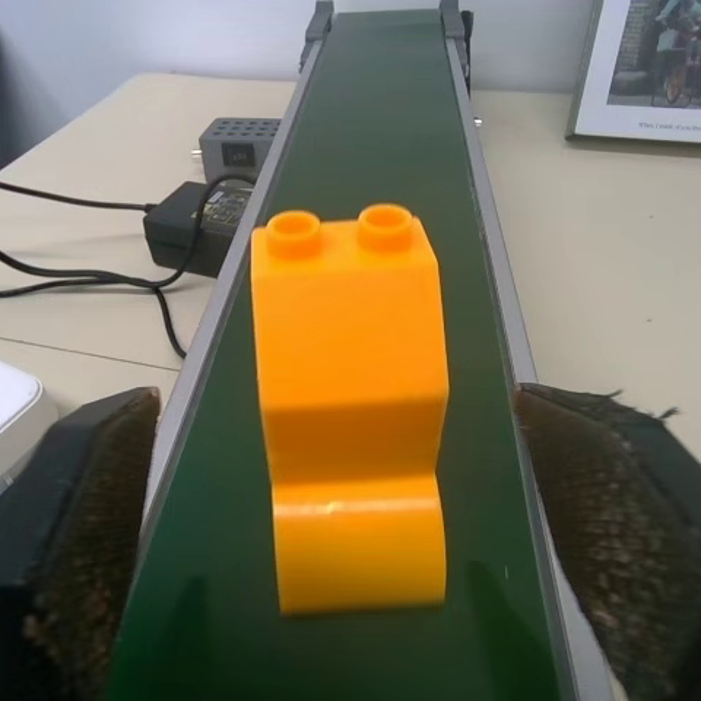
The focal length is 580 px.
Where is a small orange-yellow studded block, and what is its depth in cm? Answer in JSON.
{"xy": [348, 322], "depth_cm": 9.2}
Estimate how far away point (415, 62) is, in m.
0.37
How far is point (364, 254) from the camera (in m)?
0.10
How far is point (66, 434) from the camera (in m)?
0.08
